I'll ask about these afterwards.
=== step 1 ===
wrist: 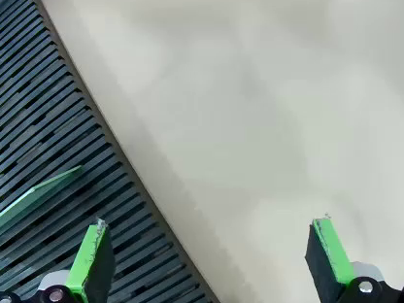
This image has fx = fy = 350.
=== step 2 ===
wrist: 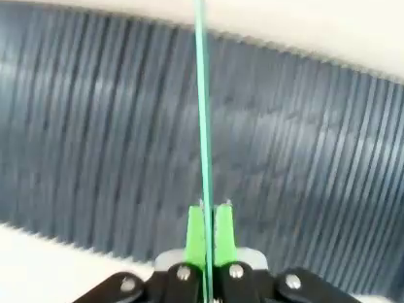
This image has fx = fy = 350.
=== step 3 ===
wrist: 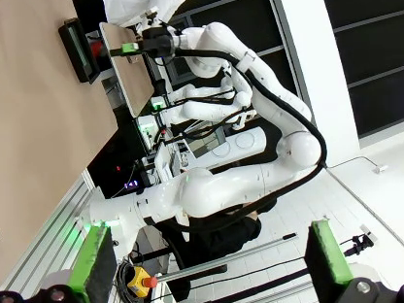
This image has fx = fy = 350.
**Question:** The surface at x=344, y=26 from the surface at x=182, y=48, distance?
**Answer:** approx. 456.2 cm

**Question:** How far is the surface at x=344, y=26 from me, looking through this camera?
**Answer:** approx. 474.3 cm

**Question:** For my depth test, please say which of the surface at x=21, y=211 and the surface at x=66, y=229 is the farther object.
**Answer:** the surface at x=66, y=229

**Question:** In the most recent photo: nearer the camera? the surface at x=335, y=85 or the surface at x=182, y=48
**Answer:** the surface at x=182, y=48

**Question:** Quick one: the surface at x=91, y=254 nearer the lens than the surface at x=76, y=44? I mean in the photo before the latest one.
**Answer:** no

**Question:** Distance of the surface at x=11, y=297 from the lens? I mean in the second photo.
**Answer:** approx. 29.0 cm

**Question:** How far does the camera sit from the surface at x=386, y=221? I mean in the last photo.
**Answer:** approx. 355.4 cm

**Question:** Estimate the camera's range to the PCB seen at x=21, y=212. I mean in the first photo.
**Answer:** approx. 24.2 cm

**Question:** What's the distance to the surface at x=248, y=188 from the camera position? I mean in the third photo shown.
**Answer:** approx. 97.2 cm

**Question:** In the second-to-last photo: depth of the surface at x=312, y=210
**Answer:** approx. 25.4 cm

